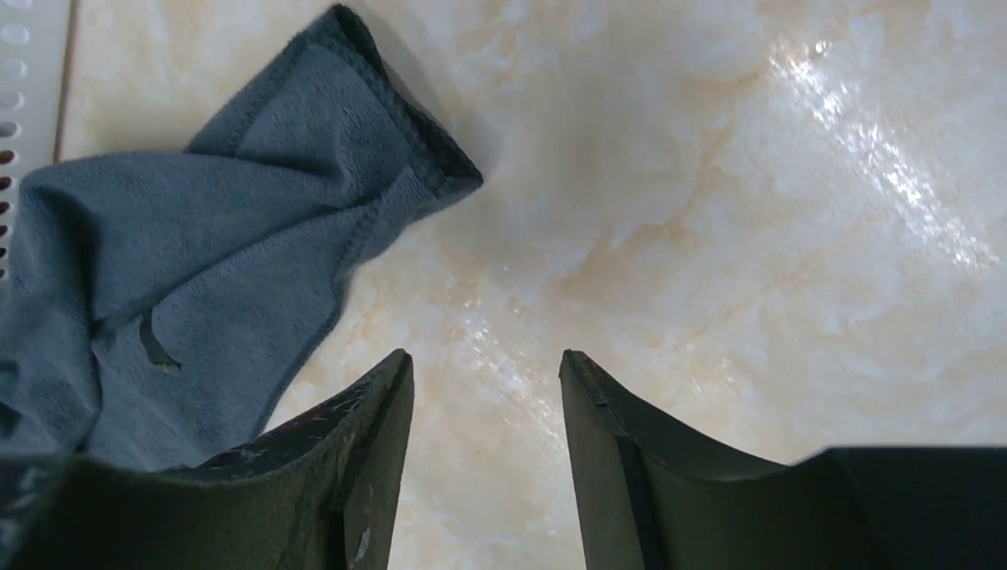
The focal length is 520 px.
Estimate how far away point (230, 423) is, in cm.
26.2
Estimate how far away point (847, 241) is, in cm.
14.8
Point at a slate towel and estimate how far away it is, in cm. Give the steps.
Location: (187, 254)
Edge pixels: (151, 153), (282, 390)
Size in pixels = sqrt((282 - 151)^2 + (390 - 153)^2) = 271 px
Actual size: about 11.6 cm
Distance = focal length * actual size / size in pixels = 520 * 11.6 / 271 = 22.3 cm
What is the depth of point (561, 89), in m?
0.161
